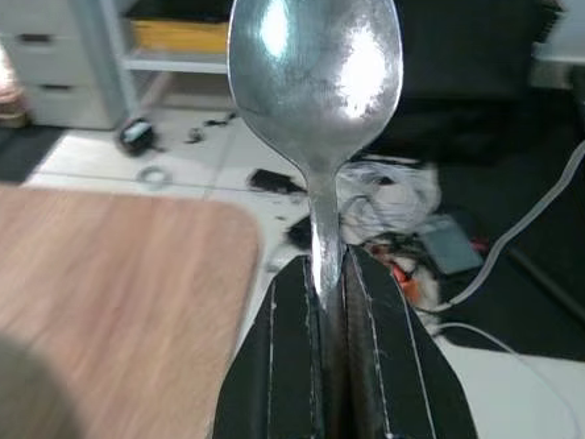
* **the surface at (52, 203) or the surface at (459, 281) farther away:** The surface at (459, 281)
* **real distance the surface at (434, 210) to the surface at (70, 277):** 99 centimetres
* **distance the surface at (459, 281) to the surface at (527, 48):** 49 centimetres
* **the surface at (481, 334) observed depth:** 99 centimetres
